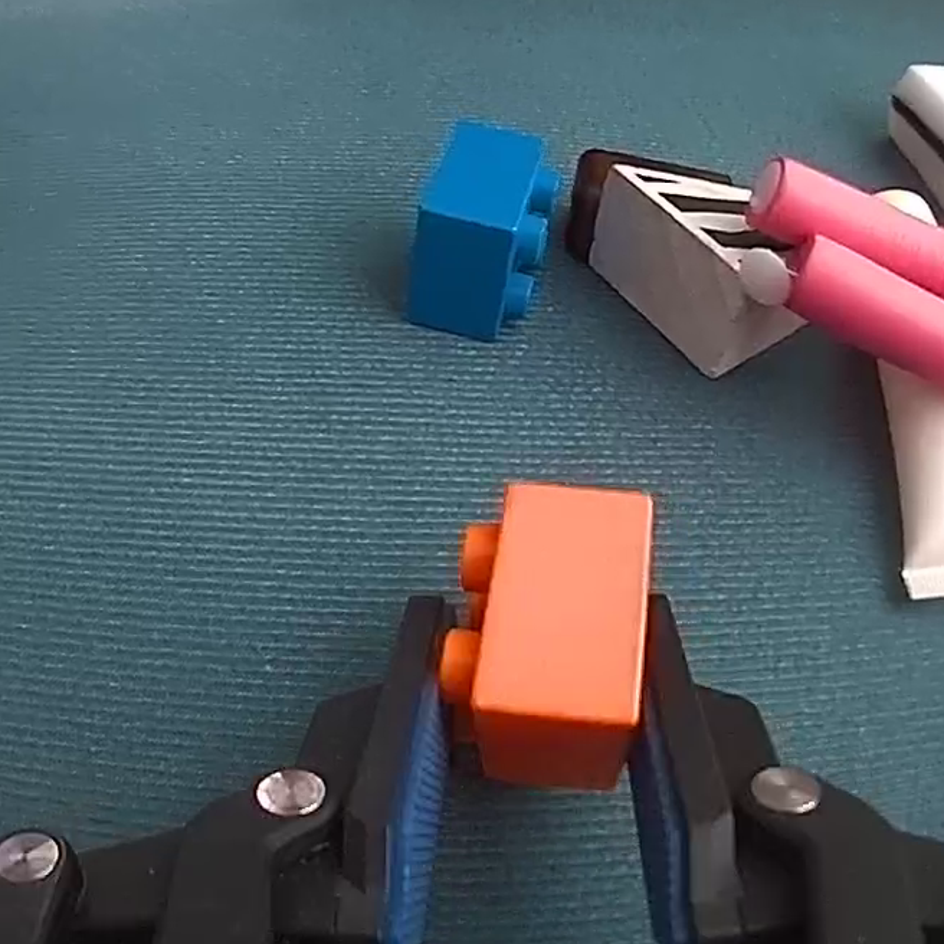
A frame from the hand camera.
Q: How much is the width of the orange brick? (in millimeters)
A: 19 mm
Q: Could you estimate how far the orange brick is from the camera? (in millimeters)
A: 97 mm
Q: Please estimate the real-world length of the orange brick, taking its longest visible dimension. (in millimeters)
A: 38 mm
